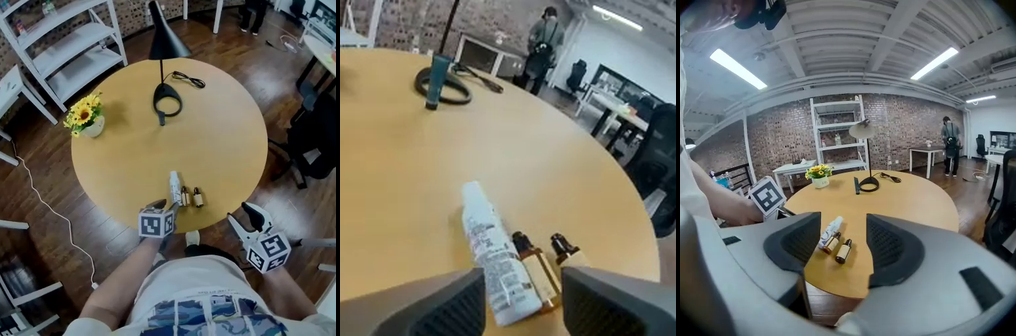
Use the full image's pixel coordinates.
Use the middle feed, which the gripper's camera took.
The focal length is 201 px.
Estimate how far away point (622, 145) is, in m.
1.267
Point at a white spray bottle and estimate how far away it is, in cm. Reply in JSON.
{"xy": [495, 264], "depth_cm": 15.6}
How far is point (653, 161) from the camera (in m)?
0.920
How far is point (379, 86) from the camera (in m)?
0.377
